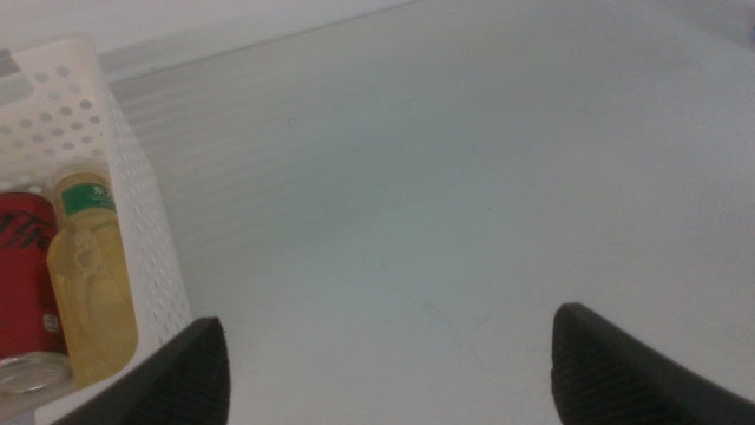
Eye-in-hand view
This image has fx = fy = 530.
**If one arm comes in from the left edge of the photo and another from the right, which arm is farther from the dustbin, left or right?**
right

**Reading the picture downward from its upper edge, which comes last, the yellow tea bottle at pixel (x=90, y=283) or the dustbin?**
the yellow tea bottle

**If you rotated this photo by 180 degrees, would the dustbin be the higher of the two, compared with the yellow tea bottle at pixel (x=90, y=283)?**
no

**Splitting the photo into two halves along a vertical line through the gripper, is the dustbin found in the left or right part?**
left

